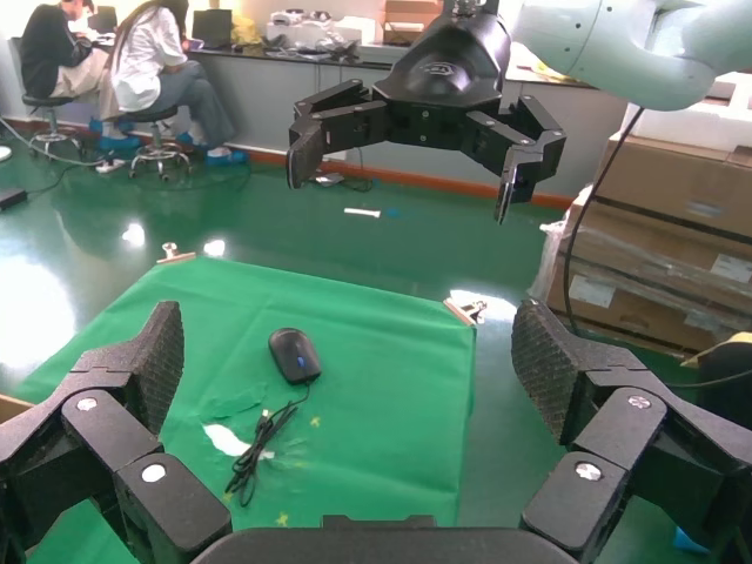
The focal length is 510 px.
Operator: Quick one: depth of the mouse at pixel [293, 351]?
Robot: 72.4 cm.
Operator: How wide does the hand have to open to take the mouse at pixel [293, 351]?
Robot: 5.8 cm.
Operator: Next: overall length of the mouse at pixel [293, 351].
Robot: 8.8 cm.
